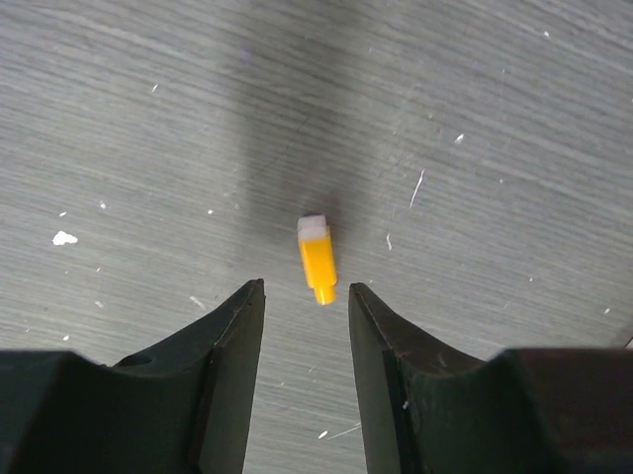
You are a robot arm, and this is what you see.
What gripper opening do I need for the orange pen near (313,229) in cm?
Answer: 1.3 cm.
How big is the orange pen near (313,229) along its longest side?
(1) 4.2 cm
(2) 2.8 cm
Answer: 1
